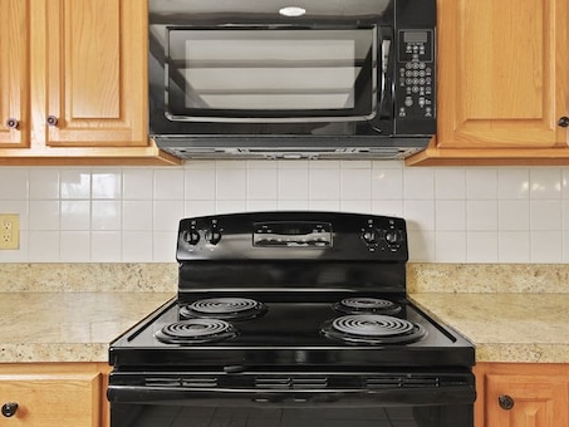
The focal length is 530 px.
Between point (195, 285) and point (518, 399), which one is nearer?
point (518, 399)

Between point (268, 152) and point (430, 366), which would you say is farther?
point (268, 152)

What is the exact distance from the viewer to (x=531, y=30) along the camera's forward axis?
1514mm

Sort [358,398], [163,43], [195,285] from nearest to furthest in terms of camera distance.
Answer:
[358,398]
[163,43]
[195,285]

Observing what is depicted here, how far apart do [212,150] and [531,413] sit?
3.54ft

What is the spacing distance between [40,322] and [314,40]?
41.8 inches

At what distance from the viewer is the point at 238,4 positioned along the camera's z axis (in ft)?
4.85

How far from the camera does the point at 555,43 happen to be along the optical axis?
1513 mm

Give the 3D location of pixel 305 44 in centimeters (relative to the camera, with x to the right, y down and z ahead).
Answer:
(6, -47, 149)

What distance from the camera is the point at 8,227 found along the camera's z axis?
1.88 m

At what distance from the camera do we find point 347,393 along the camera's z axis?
1.16m

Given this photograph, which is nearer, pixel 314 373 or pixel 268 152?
pixel 314 373

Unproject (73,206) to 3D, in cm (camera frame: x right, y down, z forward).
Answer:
(-75, -2, 189)

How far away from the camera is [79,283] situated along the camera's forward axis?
1874 millimetres

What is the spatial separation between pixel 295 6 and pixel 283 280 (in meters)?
0.86

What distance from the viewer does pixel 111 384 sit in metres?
1.18

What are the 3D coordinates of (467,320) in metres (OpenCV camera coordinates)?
(0.49, 0.29, 1.42)

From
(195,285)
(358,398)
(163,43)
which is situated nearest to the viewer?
(358,398)

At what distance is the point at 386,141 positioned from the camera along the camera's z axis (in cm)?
151

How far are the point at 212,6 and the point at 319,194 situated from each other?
0.72m

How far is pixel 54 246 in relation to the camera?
6.20ft

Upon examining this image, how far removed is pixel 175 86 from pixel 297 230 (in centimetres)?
64

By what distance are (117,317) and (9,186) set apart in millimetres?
753
